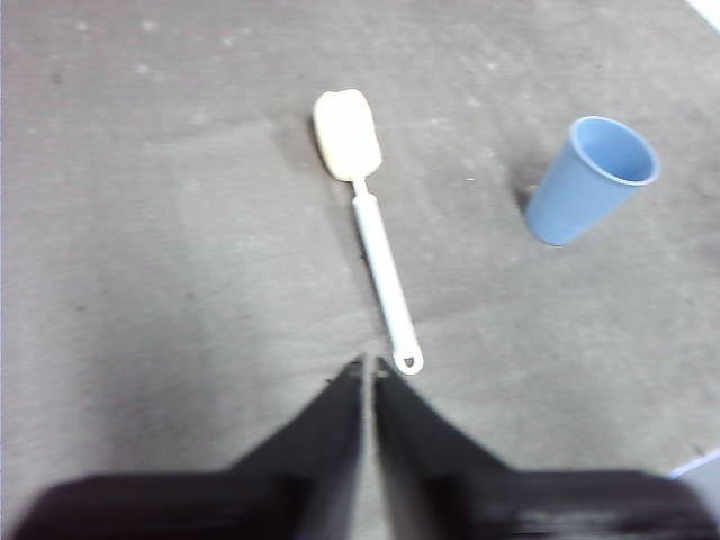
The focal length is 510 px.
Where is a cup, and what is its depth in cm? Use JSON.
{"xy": [591, 173], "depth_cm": 43.6}
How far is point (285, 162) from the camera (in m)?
0.48
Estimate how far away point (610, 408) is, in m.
0.43
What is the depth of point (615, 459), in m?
0.40
